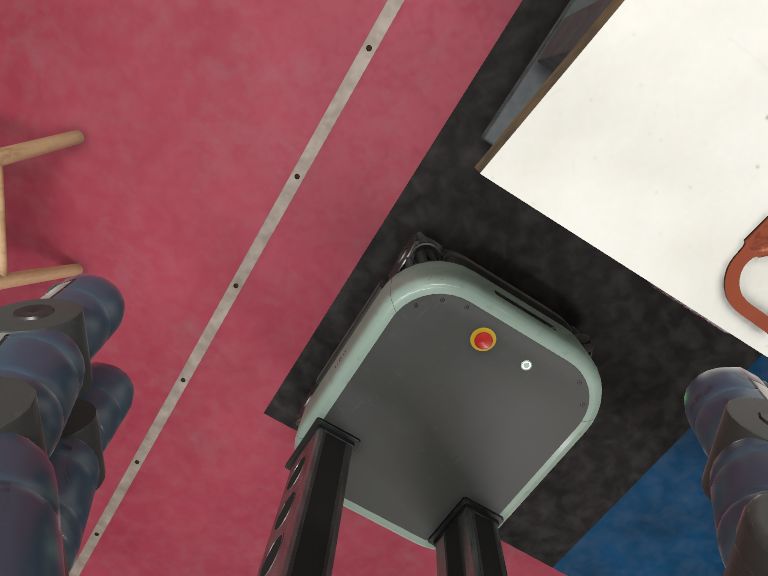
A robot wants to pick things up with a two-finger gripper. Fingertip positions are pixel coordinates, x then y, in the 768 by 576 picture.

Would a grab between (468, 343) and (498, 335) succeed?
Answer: Yes

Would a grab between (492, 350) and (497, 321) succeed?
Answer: No

